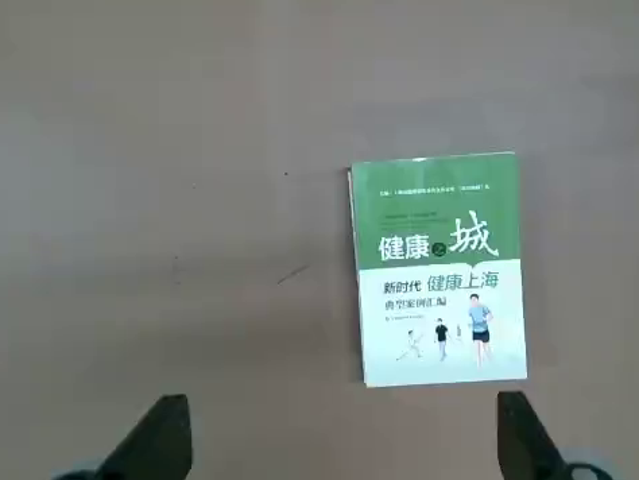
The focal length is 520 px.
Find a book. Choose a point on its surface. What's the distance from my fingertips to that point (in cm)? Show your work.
Where the fingertips would meet: at (347, 395), depth ≈ 15.6 cm
Book: at (436, 220), depth ≈ 55.0 cm
Forward = object depth - fingertip depth = 55.0 - 15.6 = 39.4 cm
Right of the fingertips ≈ 7.1 cm
Down from the fingertips ≈ -4.6 cm
Distance = √(forward² + right² + down²) = √(39.4² + 7.1² + (-4.6)²) = 40.3 cm
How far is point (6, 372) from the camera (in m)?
0.59
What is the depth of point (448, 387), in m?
0.60
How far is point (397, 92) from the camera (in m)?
0.58
